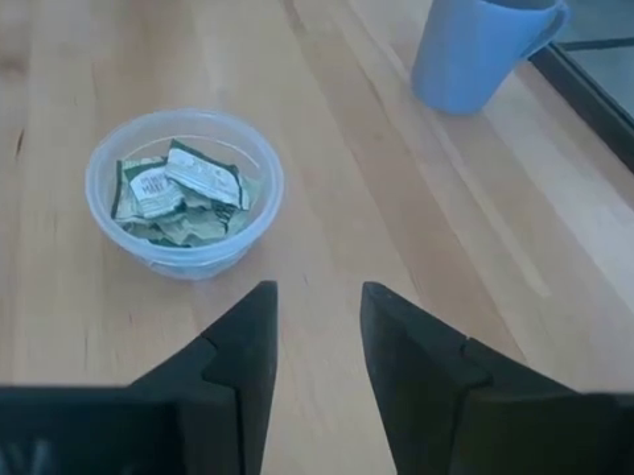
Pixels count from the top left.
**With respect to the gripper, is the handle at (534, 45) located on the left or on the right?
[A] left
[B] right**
[B] right

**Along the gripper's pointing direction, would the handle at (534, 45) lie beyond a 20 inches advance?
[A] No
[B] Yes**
[A] No

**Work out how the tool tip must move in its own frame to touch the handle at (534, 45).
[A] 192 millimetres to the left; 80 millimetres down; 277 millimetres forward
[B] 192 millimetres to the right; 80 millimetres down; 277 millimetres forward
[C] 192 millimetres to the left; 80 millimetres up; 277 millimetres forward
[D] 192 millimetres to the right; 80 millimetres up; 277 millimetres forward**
[D] 192 millimetres to the right; 80 millimetres up; 277 millimetres forward

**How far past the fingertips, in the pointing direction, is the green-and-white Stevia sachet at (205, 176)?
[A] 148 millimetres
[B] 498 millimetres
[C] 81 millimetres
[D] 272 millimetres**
[A] 148 millimetres

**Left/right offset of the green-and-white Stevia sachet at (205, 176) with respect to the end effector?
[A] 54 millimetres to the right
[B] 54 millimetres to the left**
[B] 54 millimetres to the left

